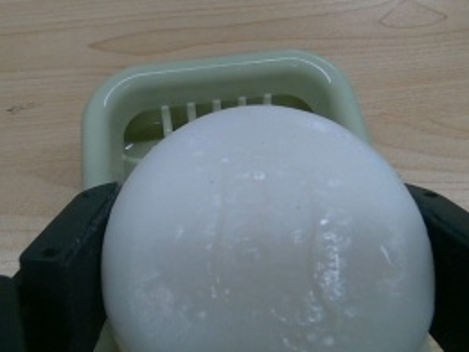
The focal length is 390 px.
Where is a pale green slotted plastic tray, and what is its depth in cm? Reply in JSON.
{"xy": [157, 96], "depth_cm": 12.6}
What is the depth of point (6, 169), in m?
0.145
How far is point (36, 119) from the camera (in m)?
0.152
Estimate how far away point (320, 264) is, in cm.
6.6
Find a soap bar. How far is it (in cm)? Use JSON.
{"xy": [268, 268], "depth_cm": 6.5}
